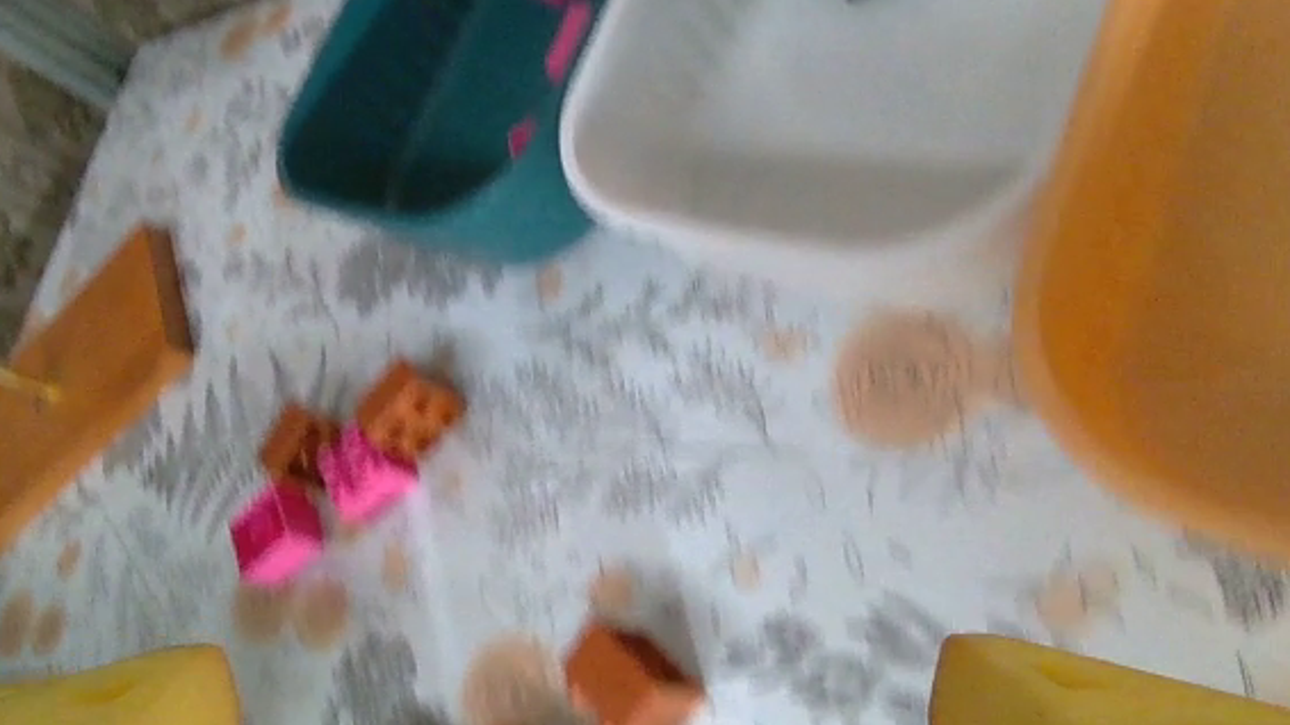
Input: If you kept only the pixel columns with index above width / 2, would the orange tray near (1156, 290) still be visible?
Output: Yes.
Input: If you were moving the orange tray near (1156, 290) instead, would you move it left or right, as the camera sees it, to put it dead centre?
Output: Left.
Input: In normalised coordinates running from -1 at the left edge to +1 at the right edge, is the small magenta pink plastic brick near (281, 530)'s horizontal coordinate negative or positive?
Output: Negative.
